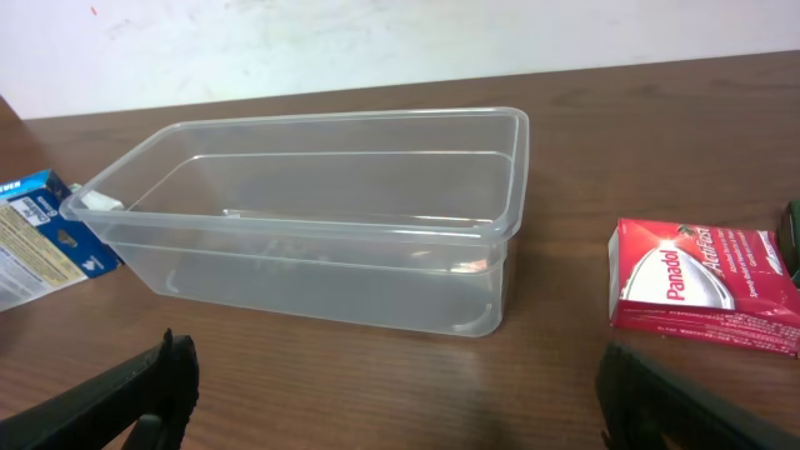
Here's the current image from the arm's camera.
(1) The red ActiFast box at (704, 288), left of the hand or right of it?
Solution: Right.
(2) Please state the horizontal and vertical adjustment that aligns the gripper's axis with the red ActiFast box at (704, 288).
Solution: Right 165 mm, down 51 mm.
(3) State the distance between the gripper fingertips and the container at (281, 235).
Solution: 141 mm.
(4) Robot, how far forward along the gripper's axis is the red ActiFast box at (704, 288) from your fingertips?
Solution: 112 mm.
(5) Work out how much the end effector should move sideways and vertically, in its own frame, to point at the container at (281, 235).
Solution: Left 63 mm, down 26 mm.
